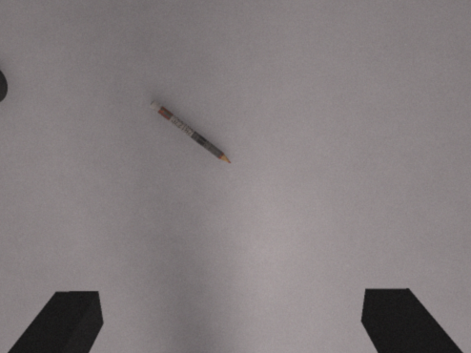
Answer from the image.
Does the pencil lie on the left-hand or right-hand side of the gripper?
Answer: left
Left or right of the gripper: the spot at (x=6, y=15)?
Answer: left
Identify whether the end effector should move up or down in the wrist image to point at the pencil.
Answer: up
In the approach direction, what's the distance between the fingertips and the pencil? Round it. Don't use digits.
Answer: twenty-one centimetres
